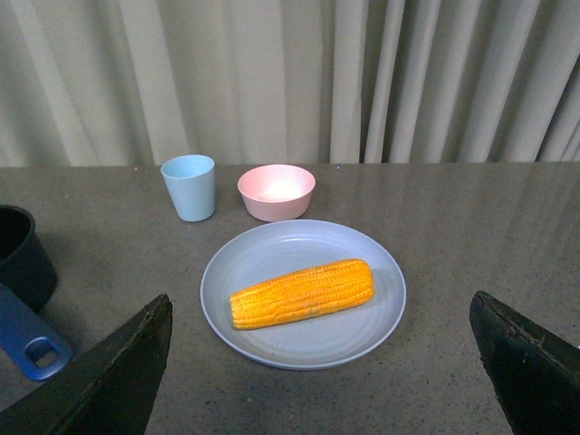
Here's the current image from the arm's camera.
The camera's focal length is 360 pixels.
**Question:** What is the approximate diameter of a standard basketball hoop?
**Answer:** A standard basketball hoop is approximately 46 centimetres (18 inches) in diameter.

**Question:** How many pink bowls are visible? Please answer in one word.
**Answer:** One

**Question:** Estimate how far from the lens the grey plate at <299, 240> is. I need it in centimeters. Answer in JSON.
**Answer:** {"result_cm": 49.0}

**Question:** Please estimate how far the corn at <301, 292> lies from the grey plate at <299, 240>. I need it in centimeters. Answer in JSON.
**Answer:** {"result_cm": 13.6}

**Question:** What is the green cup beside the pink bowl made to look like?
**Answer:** The cup is light blue, not green.

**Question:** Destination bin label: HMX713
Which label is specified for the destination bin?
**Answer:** HMX713

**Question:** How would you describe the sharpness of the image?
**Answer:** The image is clear and generally in focus.

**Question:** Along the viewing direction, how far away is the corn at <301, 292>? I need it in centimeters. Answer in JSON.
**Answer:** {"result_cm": 36.2}

